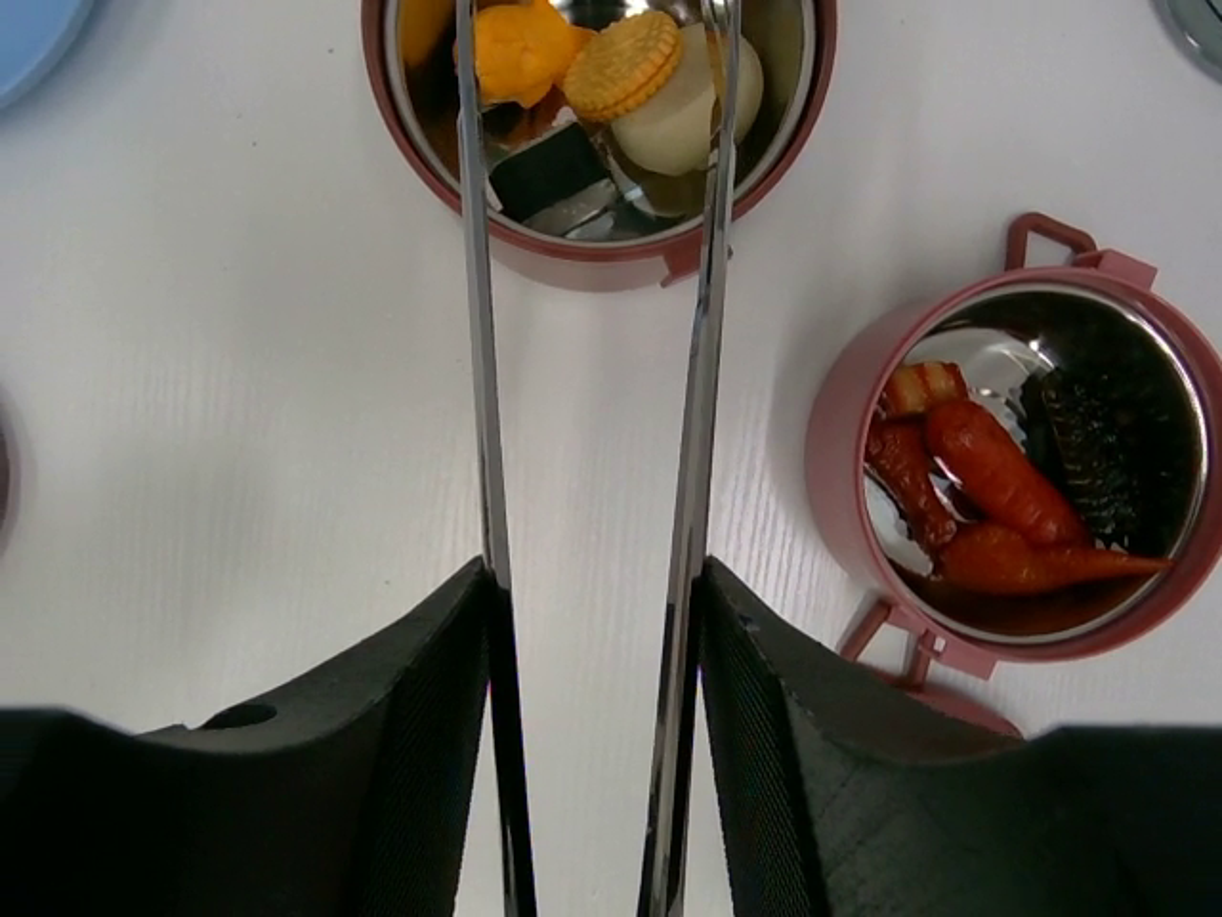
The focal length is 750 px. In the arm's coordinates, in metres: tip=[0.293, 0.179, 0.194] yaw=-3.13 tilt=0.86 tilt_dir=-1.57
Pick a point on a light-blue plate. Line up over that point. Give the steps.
Light-blue plate: pixel (41, 29)
Where the gripper would land: (590, 504)
Error right in the picture ≈ -0.225 m
Error up in the picture ≈ 0.193 m
Picture right, in the arm's axes = (cos(yaw), sin(yaw)) = (cos(-3.13), sin(-3.13)) = (-1.000, -0.012)
Picture up, in the arm's axes = (-sin(yaw), cos(yaw)) = (0.012, -1.000)
Move = error right × picture right + error up × picture up = -0.225 × (-1.000, -0.012) + 0.193 × (0.012, -1.000) = (0.227, -0.190) m
New position = tip + move = (0.293, 0.179) + (0.227, -0.190) = (0.520, -0.011) m
Length of the move = √(0.227² + (-0.190)²) = 0.296 m
Lined up already (within 0.02 m)? 0.296 ≥ 0.02, so no
